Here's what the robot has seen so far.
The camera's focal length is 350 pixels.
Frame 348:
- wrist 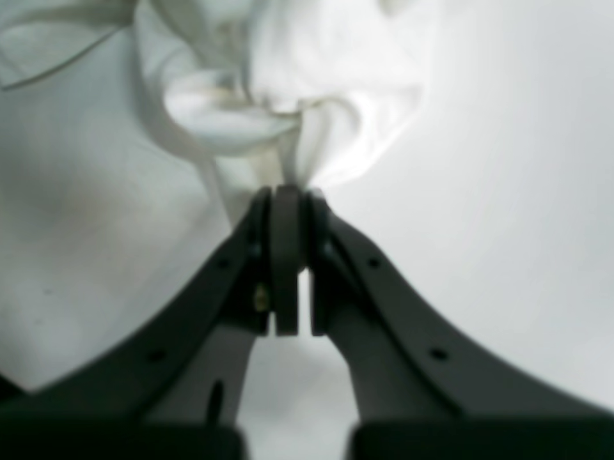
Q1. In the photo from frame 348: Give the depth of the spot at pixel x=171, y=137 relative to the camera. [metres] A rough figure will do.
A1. 0.15 meters.

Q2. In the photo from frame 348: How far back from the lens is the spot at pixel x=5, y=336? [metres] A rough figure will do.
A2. 0.15 meters.

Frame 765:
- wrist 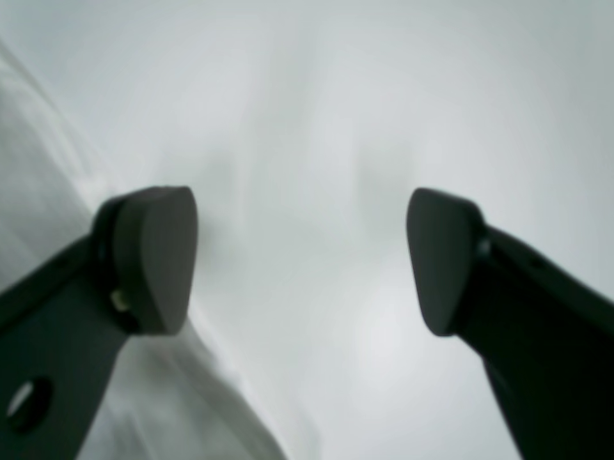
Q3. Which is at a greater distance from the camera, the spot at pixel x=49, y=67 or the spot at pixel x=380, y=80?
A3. The spot at pixel x=380, y=80.

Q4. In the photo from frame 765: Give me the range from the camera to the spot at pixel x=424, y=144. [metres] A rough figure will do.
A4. 0.29 meters.

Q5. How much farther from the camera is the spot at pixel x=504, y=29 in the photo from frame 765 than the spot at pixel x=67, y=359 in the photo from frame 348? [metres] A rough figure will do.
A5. 0.18 meters.

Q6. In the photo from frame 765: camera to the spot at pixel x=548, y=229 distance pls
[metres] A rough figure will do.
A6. 0.30 meters.

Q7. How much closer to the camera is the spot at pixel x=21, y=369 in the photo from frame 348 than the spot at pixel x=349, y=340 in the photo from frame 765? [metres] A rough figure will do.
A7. 0.09 meters.

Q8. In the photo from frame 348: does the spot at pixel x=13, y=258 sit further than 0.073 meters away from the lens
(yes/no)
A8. Yes.

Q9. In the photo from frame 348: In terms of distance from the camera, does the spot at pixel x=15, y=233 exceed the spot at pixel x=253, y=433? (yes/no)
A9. Yes.

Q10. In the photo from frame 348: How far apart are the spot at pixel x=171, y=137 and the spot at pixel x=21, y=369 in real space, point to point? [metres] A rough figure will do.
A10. 0.12 meters.

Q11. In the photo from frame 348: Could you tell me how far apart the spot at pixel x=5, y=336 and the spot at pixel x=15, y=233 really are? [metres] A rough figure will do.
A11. 0.05 meters.

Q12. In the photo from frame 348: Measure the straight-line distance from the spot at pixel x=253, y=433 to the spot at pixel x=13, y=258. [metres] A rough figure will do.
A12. 0.13 meters.

